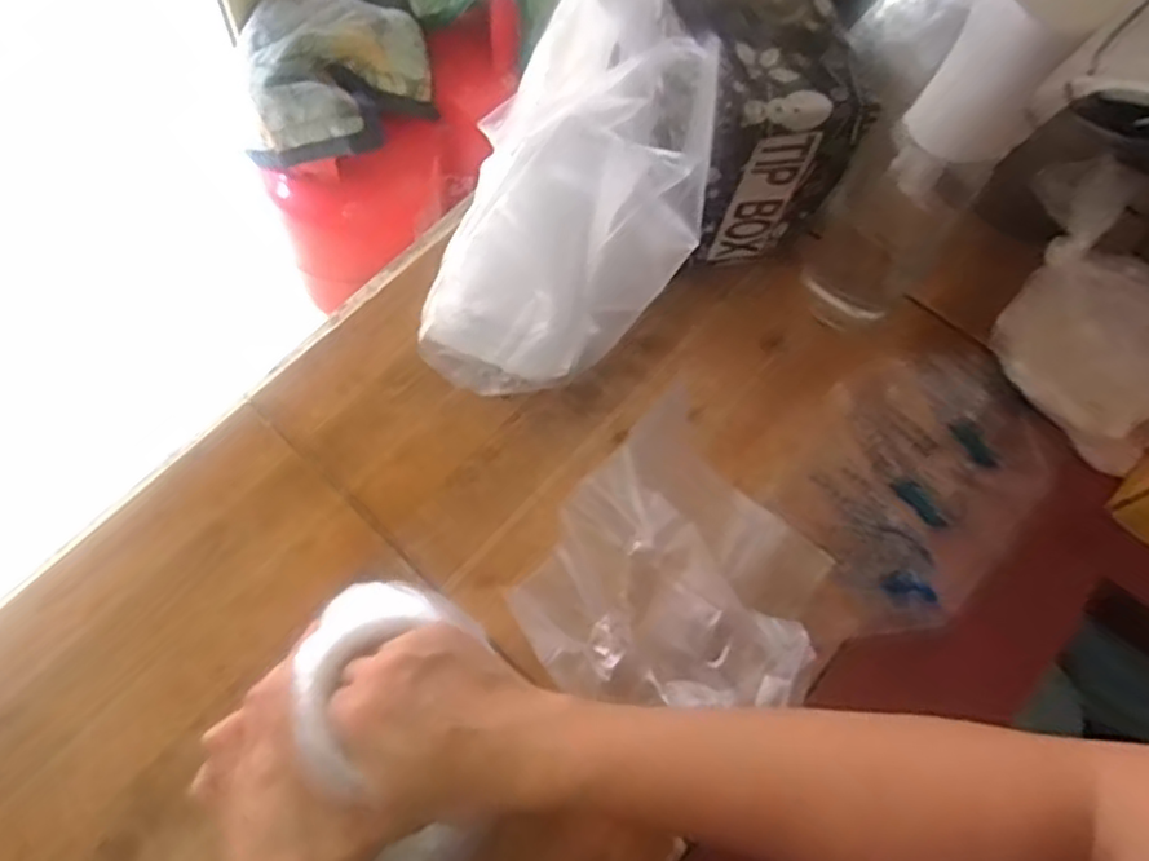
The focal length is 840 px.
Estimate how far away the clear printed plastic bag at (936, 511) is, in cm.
56.8
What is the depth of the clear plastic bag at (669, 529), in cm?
50.8
